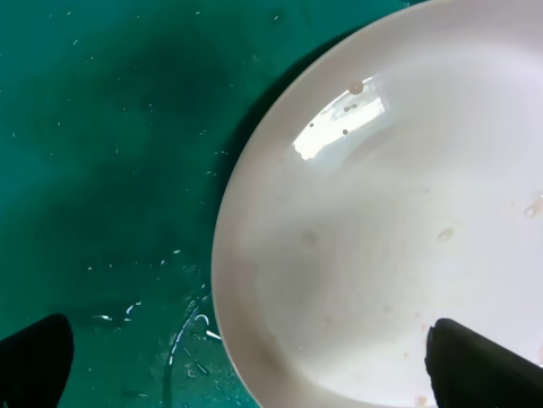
Does the extended centerline of the gripper come within 0.04m of the white plate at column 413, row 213?
Answer: no
